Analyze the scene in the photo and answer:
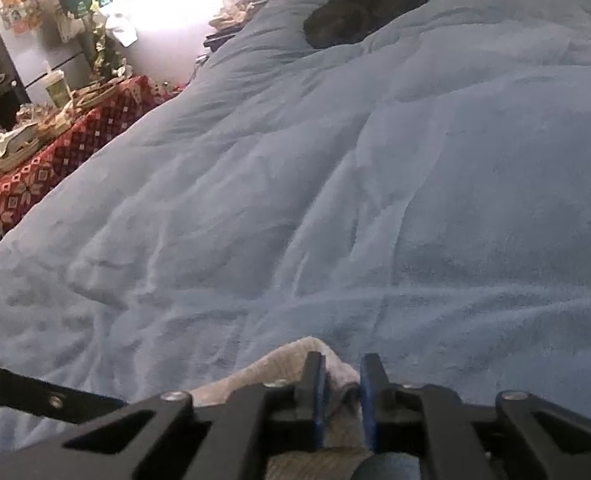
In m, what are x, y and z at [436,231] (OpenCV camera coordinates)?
(0.085, -0.005, 0.273)

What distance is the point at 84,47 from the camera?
2.576 meters

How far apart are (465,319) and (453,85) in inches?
12.55

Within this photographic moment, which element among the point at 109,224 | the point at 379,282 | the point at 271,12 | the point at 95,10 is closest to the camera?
the point at 379,282

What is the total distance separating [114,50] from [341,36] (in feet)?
6.898

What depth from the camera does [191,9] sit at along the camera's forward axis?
209.1cm

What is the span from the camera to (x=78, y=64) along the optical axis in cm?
263.8

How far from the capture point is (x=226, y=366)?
0.265 metres

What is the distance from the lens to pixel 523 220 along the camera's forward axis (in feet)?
0.791

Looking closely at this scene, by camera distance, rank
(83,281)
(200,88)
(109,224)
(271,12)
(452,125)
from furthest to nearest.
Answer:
(271,12)
(200,88)
(109,224)
(83,281)
(452,125)

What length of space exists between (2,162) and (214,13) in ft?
4.176

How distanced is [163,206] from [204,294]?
7.75 inches

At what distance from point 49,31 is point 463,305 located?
10.180 ft

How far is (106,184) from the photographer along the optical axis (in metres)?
0.639

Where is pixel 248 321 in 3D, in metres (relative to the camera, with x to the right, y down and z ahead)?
(-0.030, 0.051, 0.292)

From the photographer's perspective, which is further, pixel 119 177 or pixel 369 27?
pixel 369 27

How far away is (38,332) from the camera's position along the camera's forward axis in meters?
0.408

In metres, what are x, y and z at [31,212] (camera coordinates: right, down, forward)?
(-0.435, -0.046, 0.678)

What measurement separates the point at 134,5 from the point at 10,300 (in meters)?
2.292

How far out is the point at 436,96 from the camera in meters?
0.443

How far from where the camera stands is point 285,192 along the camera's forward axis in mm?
407

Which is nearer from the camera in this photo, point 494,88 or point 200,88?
point 494,88
